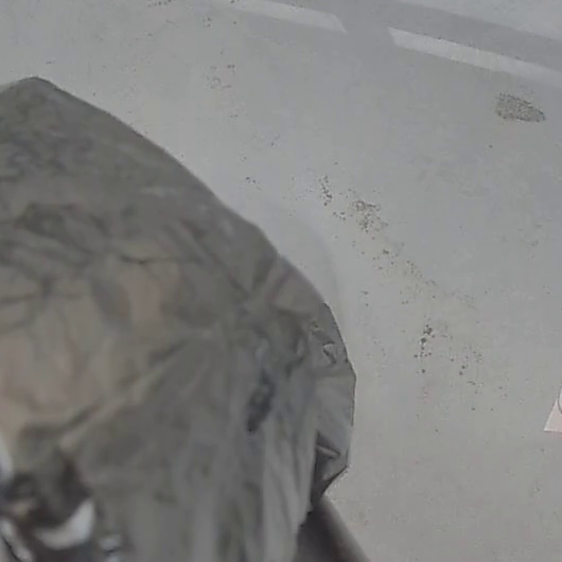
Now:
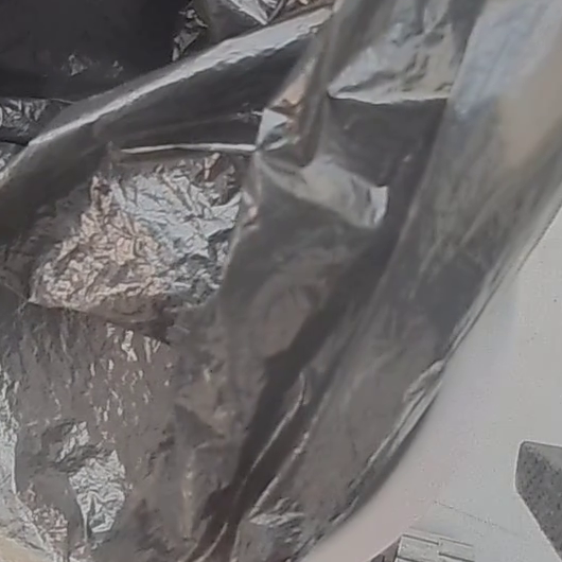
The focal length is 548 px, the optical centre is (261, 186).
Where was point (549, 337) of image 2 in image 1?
[432, 462]
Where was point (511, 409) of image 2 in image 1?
[403, 522]
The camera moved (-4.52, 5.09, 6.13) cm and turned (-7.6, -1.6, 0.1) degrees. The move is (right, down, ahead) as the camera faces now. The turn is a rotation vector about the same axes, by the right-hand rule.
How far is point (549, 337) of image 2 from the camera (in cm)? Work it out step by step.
Same point in image 1: (432, 462)
Lens distortion: too large to triangulate
Depth by eye ≈ 30.1 cm
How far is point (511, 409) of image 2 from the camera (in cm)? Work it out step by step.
Same point in image 1: (403, 522)
Lens distortion: too large to triangulate
Depth by eye ≈ 31.6 cm
